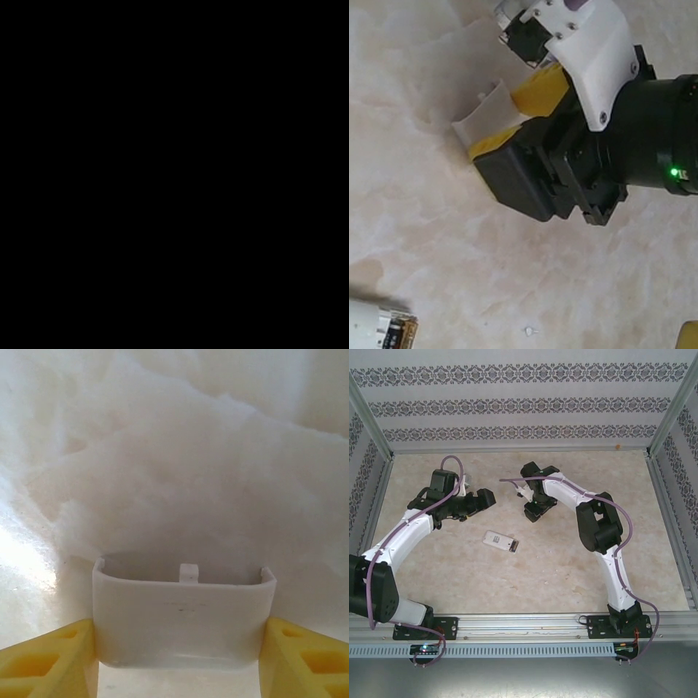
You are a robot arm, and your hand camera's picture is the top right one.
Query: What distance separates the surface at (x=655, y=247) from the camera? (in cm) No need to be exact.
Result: 53
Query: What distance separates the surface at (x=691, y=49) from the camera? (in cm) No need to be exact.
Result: 61
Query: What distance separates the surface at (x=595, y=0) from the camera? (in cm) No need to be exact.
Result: 23
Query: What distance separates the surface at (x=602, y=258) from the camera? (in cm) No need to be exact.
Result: 45
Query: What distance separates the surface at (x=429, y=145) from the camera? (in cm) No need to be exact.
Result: 30
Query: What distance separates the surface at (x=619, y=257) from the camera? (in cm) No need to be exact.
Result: 47
